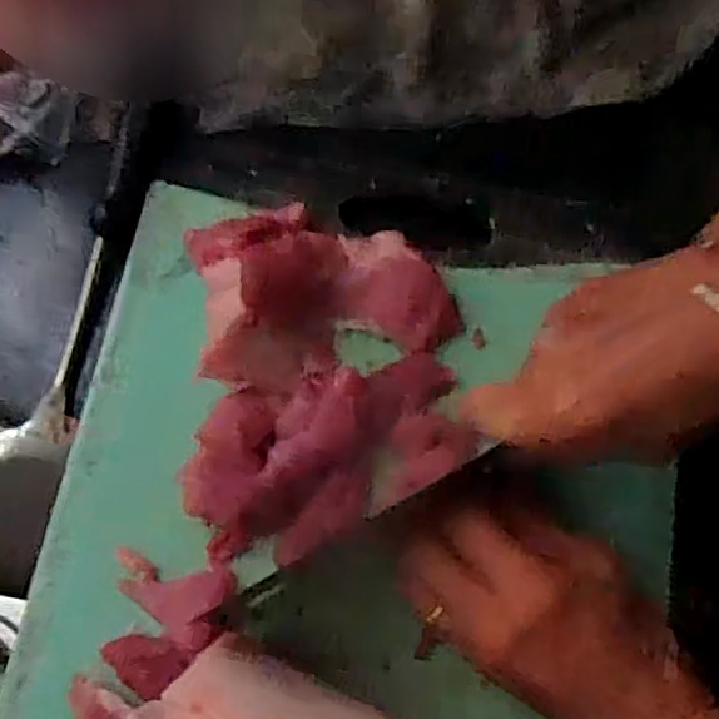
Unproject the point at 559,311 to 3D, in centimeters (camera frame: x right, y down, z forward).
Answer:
(7.8, -1.9, 30.8)

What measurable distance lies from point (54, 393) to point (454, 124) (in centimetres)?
27.7

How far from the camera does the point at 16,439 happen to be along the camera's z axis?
383 mm

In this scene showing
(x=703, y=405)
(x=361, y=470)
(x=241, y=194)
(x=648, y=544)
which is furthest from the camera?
(x=241, y=194)

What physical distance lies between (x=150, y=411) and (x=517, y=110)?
10.92 inches

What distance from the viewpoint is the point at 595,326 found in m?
0.297

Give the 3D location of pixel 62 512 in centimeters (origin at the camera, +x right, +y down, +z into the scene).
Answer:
(-14.6, 7.5, 36.5)

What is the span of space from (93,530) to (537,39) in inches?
14.65

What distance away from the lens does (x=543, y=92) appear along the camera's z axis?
469 millimetres

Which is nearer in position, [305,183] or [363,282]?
[363,282]

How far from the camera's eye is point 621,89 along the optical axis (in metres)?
0.474

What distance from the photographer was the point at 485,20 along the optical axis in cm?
46.2

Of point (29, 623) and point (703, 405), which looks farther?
point (29, 623)

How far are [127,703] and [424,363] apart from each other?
0.213 metres

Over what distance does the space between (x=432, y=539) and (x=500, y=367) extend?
0.114 meters

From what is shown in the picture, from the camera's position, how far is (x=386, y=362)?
1.331 ft

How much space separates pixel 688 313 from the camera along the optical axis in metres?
0.285

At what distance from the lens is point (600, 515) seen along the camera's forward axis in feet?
1.100

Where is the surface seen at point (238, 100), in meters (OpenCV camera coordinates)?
(-0.072, -0.154, 0.459)

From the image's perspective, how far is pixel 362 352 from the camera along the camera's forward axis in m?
0.405

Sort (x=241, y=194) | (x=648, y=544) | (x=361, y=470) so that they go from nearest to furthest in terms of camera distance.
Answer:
(x=648, y=544), (x=361, y=470), (x=241, y=194)

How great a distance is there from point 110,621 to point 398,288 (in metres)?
0.216

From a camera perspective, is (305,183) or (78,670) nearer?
(78,670)
